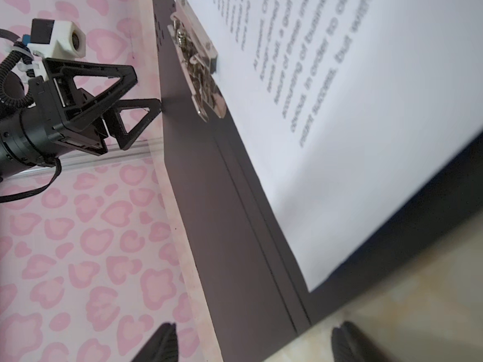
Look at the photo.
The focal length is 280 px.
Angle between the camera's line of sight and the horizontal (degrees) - 20°
